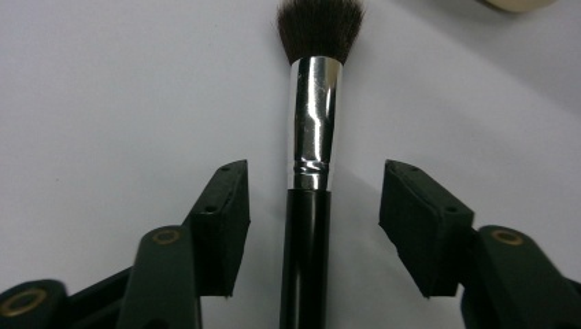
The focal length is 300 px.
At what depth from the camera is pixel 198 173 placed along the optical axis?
0.402 ft

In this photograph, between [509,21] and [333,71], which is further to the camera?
[509,21]

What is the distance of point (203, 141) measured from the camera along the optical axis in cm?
12.5

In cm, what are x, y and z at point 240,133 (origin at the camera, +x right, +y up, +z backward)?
(-2.1, 1.3, -12.6)

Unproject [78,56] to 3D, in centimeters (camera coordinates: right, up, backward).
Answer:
(-9.3, 4.7, -13.0)

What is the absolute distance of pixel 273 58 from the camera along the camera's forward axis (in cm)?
13.2

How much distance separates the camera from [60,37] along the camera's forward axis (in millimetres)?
132

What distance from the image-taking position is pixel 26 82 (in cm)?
12.8

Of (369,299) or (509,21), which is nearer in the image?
(369,299)

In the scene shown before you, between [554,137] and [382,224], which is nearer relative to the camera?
[382,224]

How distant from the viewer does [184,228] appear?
0.222 ft

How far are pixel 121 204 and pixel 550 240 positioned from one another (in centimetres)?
17.5

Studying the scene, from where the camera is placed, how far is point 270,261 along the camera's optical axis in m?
0.117

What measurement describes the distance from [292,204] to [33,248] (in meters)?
0.104

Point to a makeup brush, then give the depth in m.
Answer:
(310,158), 0.110 m

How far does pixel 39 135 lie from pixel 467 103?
0.605ft

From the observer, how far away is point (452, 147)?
0.126 m

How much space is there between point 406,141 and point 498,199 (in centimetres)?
4.4
